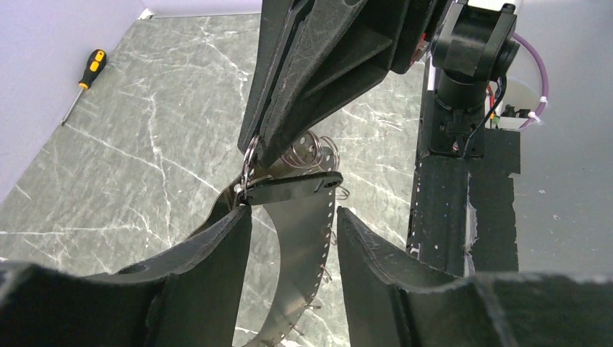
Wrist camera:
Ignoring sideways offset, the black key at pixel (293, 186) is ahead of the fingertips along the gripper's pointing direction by 1.3 cm.
